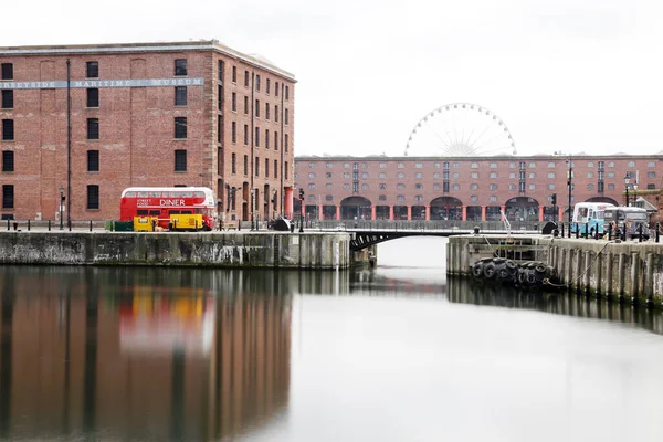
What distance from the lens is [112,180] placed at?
6800 centimetres

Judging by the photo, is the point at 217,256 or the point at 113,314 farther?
the point at 217,256

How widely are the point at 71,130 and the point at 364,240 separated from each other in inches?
1042

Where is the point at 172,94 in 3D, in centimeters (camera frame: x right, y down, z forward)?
(-1314, -1048, 6706)

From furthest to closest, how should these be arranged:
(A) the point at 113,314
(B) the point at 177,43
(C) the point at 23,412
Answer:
(B) the point at 177,43, (A) the point at 113,314, (C) the point at 23,412

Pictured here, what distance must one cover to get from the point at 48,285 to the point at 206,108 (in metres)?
25.8

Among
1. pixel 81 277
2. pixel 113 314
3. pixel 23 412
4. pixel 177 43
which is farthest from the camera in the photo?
pixel 177 43

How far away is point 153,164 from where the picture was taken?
6756cm

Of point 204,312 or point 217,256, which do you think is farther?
point 217,256

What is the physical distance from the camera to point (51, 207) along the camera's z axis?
68.6m

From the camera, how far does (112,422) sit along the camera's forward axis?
18109 mm

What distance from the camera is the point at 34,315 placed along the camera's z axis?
113ft

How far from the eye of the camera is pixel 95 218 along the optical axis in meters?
67.9

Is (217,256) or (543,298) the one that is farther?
(217,256)

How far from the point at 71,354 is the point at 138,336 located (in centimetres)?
389

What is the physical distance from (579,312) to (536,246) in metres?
12.8

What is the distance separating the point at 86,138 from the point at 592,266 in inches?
1792

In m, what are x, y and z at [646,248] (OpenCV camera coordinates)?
(13.02, 1.12, 33.41)

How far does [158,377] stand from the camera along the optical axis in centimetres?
2278

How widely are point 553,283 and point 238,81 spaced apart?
122 feet

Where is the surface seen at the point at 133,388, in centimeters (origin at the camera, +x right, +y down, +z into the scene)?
(-523, 441, 2133)

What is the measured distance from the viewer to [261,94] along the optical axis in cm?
7612

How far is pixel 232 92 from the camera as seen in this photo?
70.2 m
